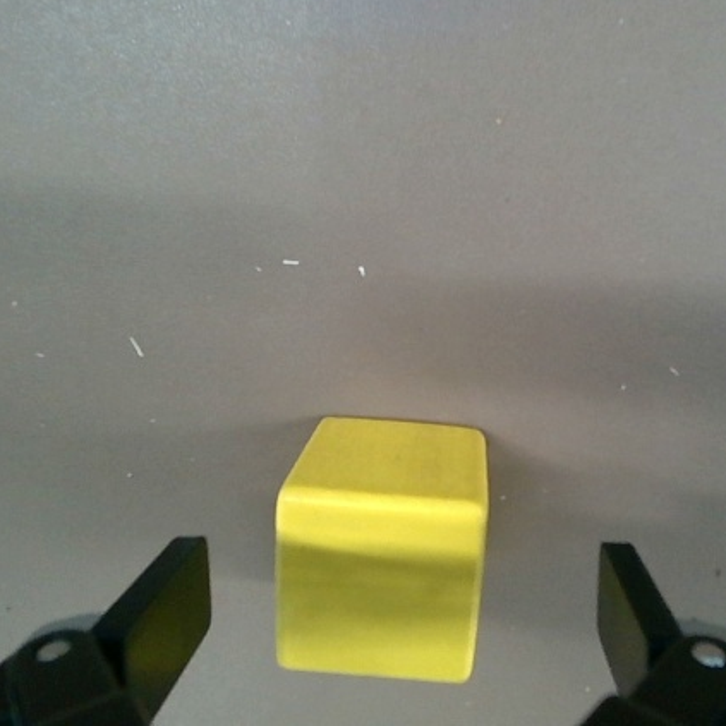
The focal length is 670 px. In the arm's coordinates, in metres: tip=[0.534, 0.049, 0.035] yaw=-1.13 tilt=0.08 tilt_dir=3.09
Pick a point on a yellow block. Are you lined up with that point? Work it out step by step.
Yellow block: pixel (383, 498)
Where the gripper would land: (410, 558)
Offset right in the image ≈ -0.006 m
Offset up in the image ≈ 0.018 m
Image right, in the arm's axes = (cos(yaw), sin(yaw)) = (cos(-1.13), sin(-1.13)) = (0.427, -0.904)
Image up, in the arm's axes = (-sin(yaw), cos(yaw)) = (0.904, 0.427)
Move = offset right · image right + offset up · image up = -0.006 · (0.427, -0.904) + 0.018 · (0.904, 0.427) = (0.014, 0.013) m
New position = tip + move = (0.534, 0.049) + (0.014, 0.013) = (0.548, 0.062) m
Distance to move = √(0.014² + 0.013²) = 0.019 m
Lined up (within 0.02 m)? 0.019 < 0.02, so yes
